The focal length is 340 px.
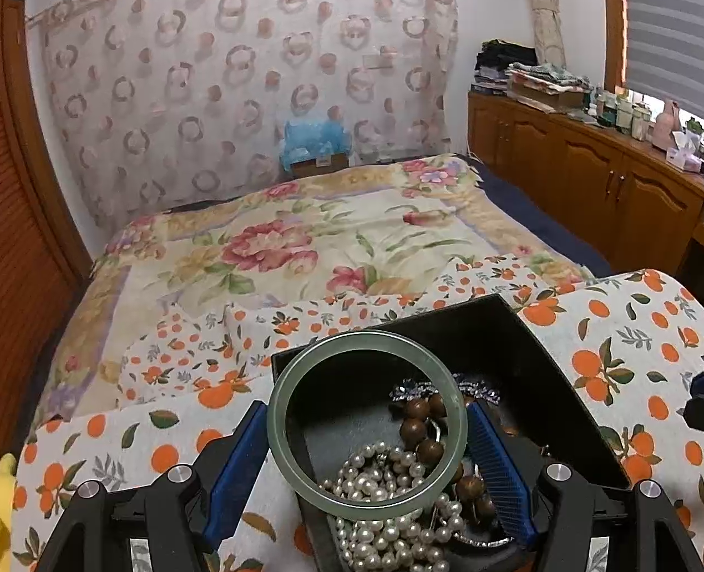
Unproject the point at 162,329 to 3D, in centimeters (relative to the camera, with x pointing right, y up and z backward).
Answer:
(-38.3, -7.9, -60.8)

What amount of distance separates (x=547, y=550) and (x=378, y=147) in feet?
6.665

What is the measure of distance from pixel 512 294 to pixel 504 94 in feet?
5.146

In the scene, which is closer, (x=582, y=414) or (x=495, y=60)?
(x=582, y=414)

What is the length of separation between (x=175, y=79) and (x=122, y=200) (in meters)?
0.751

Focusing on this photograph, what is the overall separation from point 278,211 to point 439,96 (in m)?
1.330

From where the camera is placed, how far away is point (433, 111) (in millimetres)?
1796

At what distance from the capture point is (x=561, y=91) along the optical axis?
3.754ft

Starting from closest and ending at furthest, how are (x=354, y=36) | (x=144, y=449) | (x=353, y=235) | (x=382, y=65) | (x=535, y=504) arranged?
(x=535, y=504), (x=144, y=449), (x=353, y=235), (x=354, y=36), (x=382, y=65)

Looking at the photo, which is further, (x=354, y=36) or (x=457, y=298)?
(x=354, y=36)

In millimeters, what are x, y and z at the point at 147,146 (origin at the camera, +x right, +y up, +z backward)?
(-1118, 787, -1516)

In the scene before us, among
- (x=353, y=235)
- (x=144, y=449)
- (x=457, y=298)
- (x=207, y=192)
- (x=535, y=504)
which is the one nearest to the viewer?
(x=535, y=504)

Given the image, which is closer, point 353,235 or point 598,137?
point 353,235

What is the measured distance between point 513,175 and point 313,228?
1312 mm

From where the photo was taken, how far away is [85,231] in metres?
1.613

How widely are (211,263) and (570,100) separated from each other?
65.89 inches

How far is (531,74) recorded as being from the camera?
4.094ft

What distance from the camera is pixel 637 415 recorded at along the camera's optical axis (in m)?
0.158

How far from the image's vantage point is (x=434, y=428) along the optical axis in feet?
0.528

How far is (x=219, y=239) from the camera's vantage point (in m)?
1.006

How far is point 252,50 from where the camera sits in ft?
4.634

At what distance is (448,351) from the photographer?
18.6 cm

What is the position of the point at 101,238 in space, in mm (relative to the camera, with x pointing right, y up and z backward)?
(-1561, 335, -1693)
